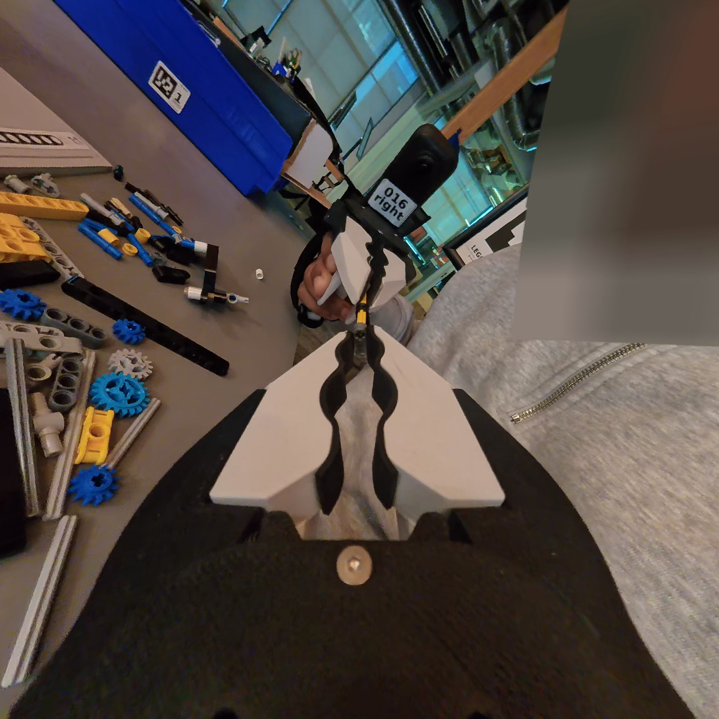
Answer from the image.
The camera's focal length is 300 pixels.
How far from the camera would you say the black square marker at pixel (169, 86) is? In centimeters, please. 36.6
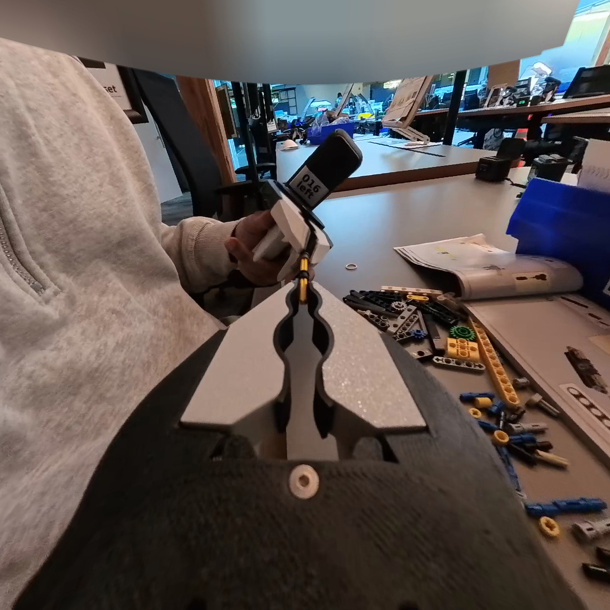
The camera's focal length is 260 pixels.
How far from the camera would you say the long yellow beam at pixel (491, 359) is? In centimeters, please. 21.4
